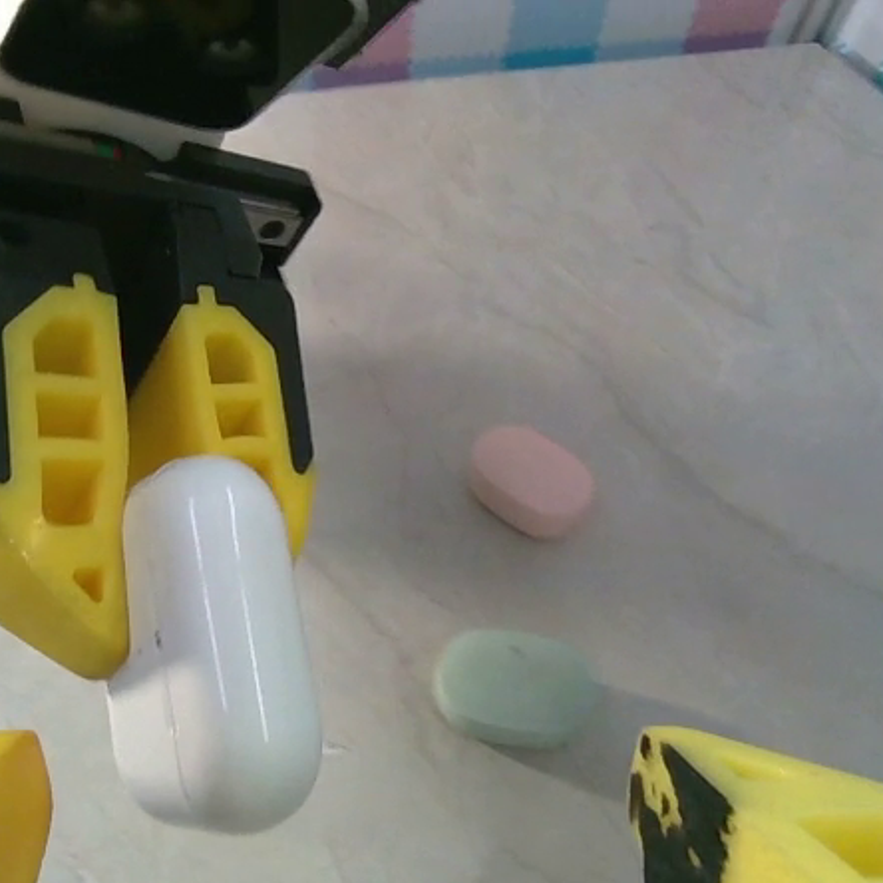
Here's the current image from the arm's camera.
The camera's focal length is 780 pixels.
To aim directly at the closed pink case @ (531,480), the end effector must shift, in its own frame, down.
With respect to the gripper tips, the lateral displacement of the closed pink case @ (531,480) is 9.1 cm to the right.
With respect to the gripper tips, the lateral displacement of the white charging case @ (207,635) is 1.9 cm to the left.
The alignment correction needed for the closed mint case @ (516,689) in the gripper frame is 6.9 cm to the right and 12.9 cm down.
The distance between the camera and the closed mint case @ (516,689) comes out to 29.5 cm.
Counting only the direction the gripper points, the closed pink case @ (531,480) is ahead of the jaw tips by 25.2 cm.
